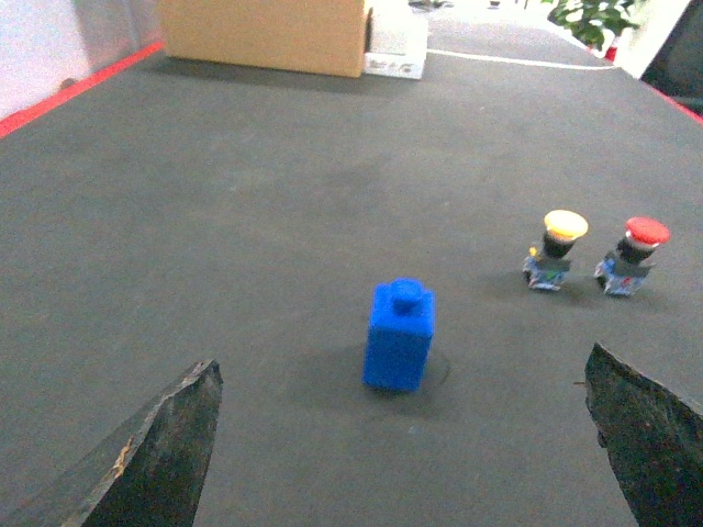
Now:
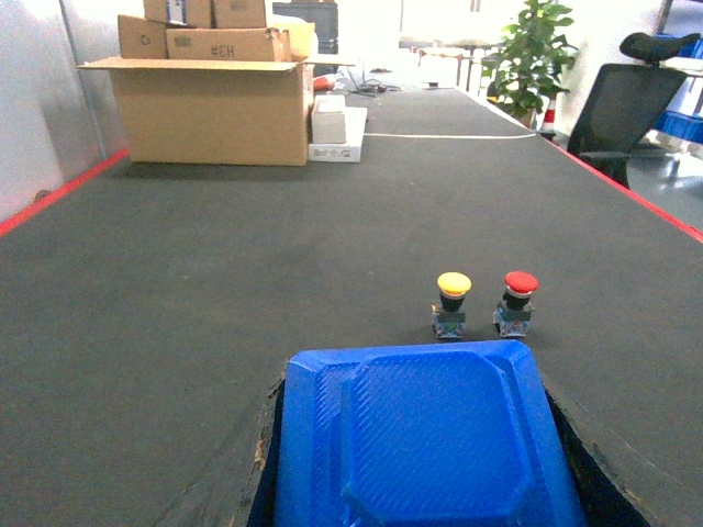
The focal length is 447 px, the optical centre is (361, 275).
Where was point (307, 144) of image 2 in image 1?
[363, 53]
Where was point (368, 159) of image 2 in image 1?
[428, 77]
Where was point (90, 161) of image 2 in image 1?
[120, 52]
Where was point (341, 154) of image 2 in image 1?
[400, 68]
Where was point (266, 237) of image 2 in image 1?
[322, 152]
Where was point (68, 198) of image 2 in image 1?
[97, 89]
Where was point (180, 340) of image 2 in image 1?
[231, 260]
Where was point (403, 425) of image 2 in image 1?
moved
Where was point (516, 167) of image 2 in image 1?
[599, 101]
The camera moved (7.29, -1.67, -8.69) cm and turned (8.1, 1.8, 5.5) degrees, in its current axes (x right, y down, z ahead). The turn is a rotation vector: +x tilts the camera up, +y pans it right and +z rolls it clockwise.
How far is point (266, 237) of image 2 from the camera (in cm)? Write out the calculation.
Same point in image 1: (322, 152)
Lens distortion: small
Without the rotation = (322, 152) rotated by (-8.1, -1.8, -5.5) degrees = (301, 222)
Shift in x = 301 - 266 = 35 px
Pixels from centre = 301 - 361 = -60 px
Depth = (focal length · move right - pixels from centre · move ahead) / shift = (447 · 7.29 - (-60) · (-8.69)) / 35 = (3258.63 - 521.4) / 35 = 2737.23 / 35 = 78.2 cm
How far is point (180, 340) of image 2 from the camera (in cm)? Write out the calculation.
Same point in image 1: (231, 260)
Lens distortion: small
Without the rotation = (231, 260) rotated by (-8.1, -1.8, -5.5) degrees = (217, 337)
Shift in x = 217 - 180 = 37 px
Pixels from centre = 217 - 361 = -144 px
Depth = (focal length · move right - pixels from centre · move ahead) / shift = (447 · 7.29 - (-144) · (-8.69)) / 37 = (3258.63 - 1251.36) / 37 = 2007.27 / 37 = 54.3 cm
